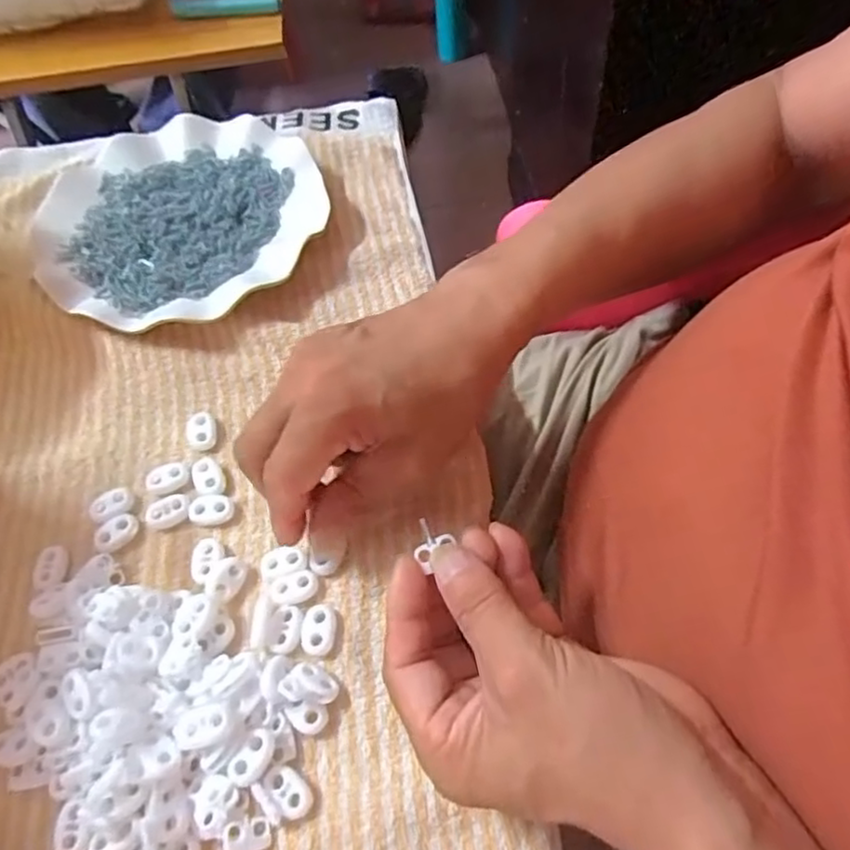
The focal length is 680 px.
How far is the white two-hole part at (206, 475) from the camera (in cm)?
35.2
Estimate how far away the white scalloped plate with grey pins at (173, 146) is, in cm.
43.8
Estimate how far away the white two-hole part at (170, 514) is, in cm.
34.4
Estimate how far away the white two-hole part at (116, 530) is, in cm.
34.1
